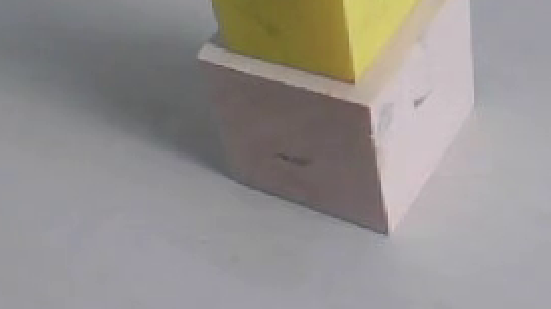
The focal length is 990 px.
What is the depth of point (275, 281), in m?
0.419
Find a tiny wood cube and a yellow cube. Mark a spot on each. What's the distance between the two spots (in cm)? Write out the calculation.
Tiny wood cube: pixel (352, 152), depth ≈ 37.9 cm
Yellow cube: pixel (301, 1), depth ≈ 34.7 cm
Offset across the image ≈ 5.7 cm
Depth offset = 37.9 − 34.7 = 3.2 cm
Straight-line distance = √(offset across the image² + depth offset²) = √(5.7² + 3.2²) = 6.5 cm
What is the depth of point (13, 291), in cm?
45.8
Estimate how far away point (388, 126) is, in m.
0.371
